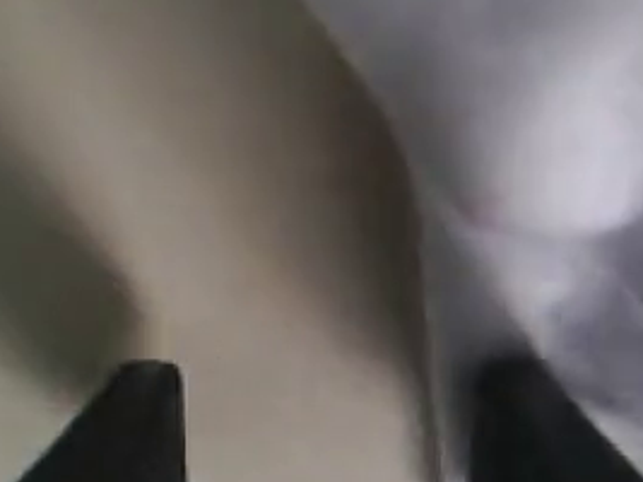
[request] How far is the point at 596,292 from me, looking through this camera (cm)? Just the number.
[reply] 11.7
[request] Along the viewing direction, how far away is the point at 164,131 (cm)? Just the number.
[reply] 10.8
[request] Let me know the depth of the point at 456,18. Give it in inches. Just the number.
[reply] 3.9
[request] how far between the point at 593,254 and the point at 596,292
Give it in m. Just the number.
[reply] 0.005
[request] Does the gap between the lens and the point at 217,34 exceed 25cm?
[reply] no
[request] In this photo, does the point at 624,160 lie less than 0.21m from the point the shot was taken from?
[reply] yes
